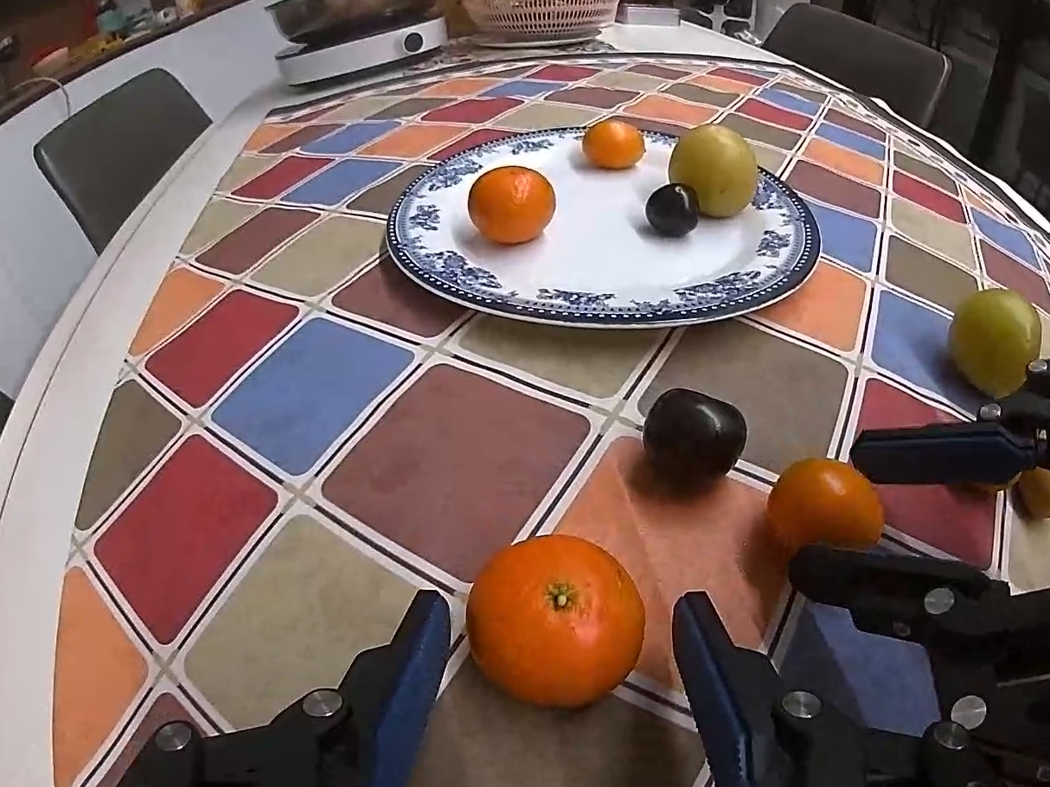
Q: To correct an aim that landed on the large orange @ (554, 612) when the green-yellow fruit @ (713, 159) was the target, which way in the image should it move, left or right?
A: right
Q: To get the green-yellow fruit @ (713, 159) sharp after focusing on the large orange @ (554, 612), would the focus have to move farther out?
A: yes
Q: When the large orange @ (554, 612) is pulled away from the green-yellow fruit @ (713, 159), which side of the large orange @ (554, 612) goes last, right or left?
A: right
